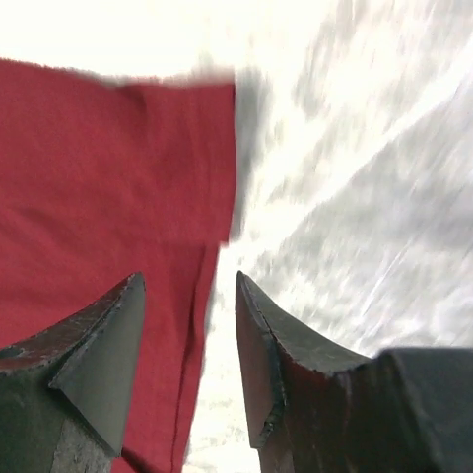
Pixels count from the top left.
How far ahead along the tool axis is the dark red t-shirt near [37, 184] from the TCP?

76mm.

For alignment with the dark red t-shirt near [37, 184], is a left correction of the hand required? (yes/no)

Yes.

